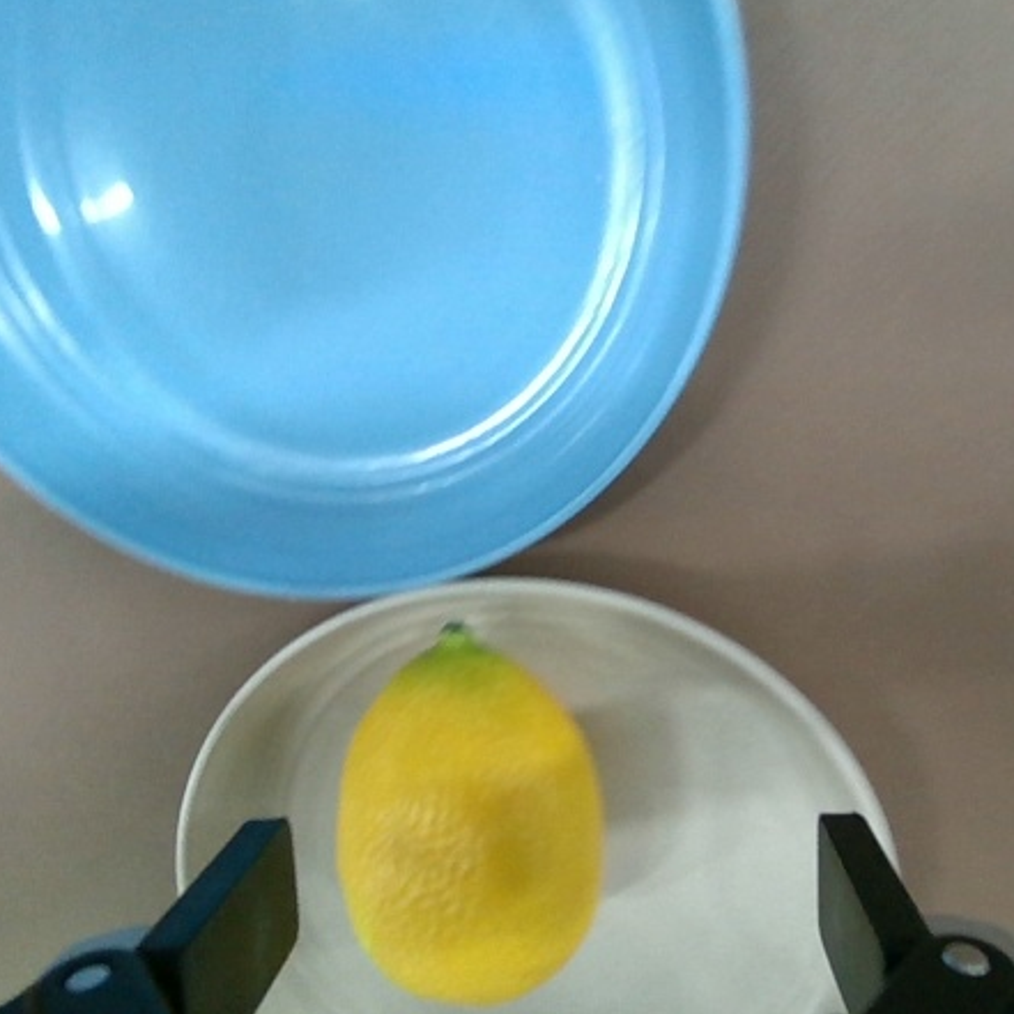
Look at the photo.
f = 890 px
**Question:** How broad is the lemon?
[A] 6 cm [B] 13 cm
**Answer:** [A]

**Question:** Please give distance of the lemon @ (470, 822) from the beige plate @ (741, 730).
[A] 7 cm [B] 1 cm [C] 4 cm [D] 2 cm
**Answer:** [A]

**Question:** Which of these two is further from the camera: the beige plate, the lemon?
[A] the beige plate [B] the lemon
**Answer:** [A]

